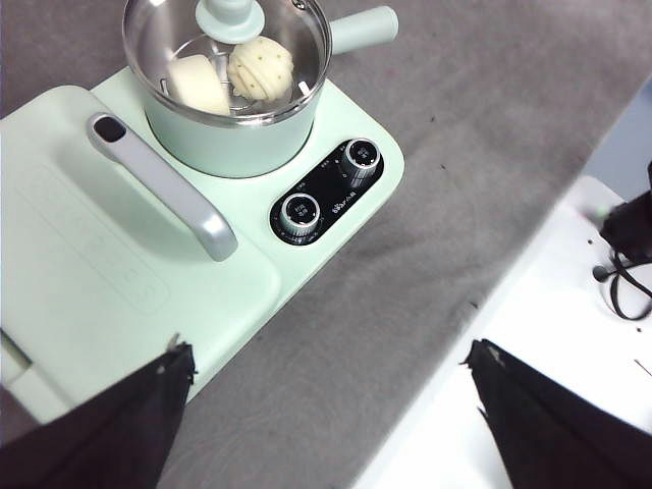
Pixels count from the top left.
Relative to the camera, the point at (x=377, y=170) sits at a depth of 0.44 m.
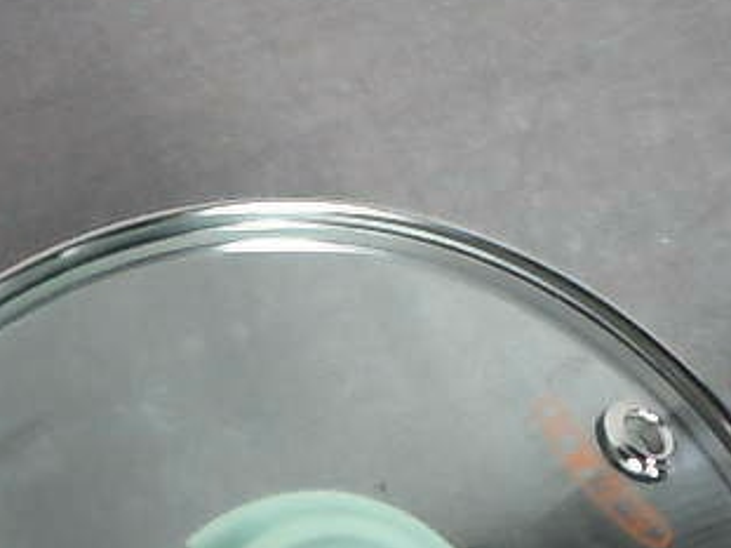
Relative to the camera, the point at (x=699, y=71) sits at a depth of 0.48 m.
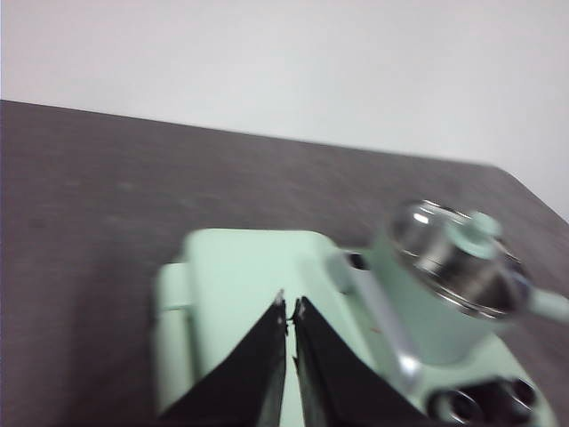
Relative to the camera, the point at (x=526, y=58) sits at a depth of 0.89 m.
